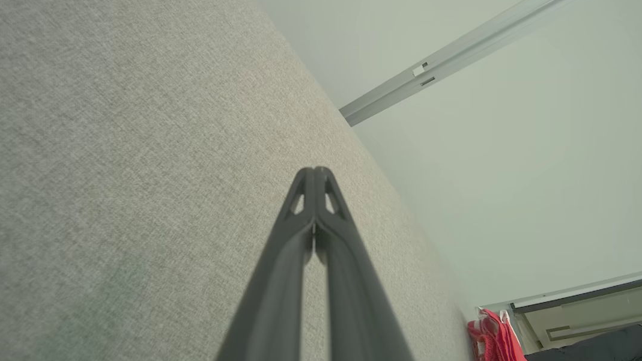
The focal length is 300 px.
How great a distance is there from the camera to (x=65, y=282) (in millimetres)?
114

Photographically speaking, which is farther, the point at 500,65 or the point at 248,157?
the point at 500,65

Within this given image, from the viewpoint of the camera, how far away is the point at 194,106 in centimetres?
19.6

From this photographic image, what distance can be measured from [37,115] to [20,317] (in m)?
0.084

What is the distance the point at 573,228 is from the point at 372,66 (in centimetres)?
77.8

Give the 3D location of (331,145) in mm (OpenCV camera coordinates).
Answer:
(15, -43, 350)

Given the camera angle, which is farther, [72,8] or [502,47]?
[502,47]

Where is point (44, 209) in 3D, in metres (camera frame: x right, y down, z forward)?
(-0.115, 0.013, 0.114)

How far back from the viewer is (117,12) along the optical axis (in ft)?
0.562

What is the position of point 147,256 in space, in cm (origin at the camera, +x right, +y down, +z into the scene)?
(-8.5, 3.8, 14.2)

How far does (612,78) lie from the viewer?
24.07 inches

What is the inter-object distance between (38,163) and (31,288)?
0.051 metres

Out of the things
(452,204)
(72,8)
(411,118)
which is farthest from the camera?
(452,204)

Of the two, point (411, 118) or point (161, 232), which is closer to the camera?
point (161, 232)

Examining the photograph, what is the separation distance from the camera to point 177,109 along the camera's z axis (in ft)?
0.603

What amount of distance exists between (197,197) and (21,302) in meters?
0.089

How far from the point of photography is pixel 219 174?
7.61 inches

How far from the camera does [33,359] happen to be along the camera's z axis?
101mm

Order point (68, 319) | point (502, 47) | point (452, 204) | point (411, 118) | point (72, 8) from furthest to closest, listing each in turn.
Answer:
point (452, 204), point (411, 118), point (502, 47), point (72, 8), point (68, 319)

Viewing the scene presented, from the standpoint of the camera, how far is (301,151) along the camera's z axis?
286mm

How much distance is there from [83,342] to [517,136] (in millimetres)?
881

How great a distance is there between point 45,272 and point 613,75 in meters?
0.922

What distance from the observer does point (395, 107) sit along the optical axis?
75.7 centimetres
